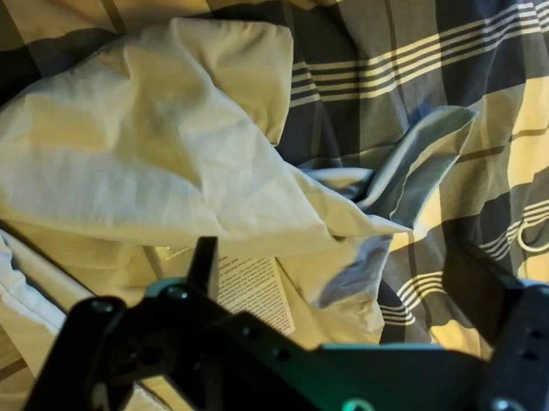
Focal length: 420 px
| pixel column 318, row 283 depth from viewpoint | 449 mm |
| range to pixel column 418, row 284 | 576 mm |
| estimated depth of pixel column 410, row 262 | 561 mm |
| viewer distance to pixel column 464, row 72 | 518 mm |
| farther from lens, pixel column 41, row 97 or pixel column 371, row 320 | Pixel column 371, row 320 |
